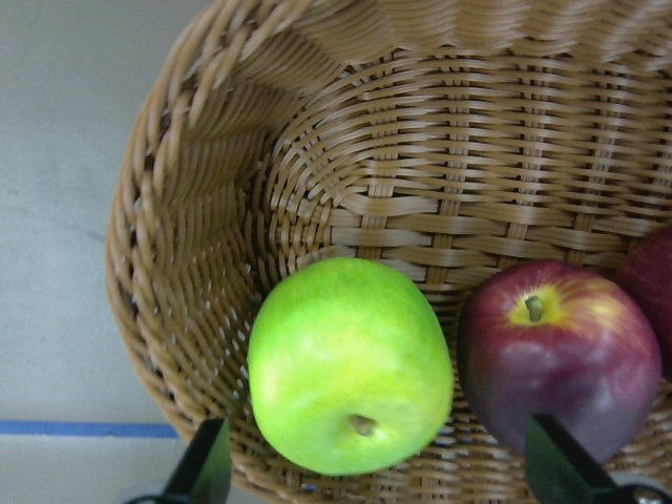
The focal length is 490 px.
[request] Width across the lime-green round apple, please. Answer in a sentence.
[reply] The true width of the lime-green round apple is 3.0 inches.
[request] What's the z-distance of the lime-green round apple from the camera? Answer in a sentence.
[reply] The camera sees the lime-green round apple at a depth of 6.7 inches.
